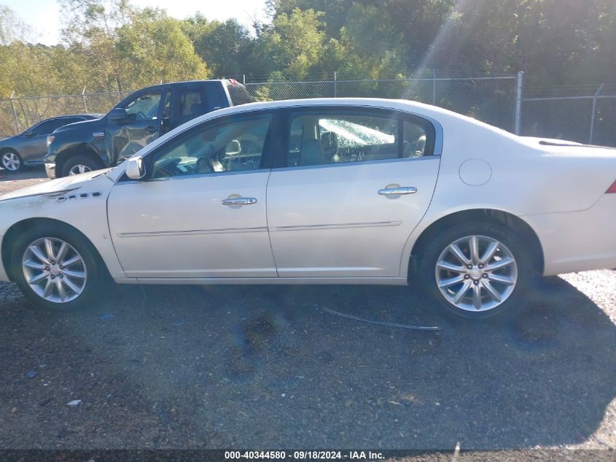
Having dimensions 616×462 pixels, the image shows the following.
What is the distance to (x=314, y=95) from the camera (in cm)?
1537

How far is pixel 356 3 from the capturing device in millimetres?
25016

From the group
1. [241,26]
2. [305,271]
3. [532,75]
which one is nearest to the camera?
[305,271]

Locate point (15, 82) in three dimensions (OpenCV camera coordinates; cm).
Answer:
(-1222, -619, 2252)

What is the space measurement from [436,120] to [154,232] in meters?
2.30

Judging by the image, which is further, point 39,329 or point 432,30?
point 432,30

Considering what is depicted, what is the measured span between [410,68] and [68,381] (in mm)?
20718

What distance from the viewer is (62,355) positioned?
378 cm

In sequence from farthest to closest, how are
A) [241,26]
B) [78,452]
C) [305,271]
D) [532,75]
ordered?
[241,26] > [532,75] > [305,271] > [78,452]

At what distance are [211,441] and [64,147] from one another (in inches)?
317

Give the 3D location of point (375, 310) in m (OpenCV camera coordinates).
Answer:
(0.54, 0.63, 4.30)

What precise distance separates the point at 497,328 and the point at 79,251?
10.8 ft

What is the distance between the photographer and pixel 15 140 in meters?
13.8

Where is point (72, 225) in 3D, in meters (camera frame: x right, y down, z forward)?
(-1.88, -0.04, 4.29)

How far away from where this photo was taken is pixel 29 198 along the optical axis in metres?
4.42

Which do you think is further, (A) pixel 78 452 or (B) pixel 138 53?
(B) pixel 138 53

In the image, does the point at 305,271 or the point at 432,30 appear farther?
the point at 432,30

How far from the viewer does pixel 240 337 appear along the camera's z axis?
3.94 metres

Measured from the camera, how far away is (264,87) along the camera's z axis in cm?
1522

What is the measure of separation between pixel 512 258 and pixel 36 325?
368 cm

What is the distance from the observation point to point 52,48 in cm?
2188

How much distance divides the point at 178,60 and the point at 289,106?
18.0 metres

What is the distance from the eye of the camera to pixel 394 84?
16.4m
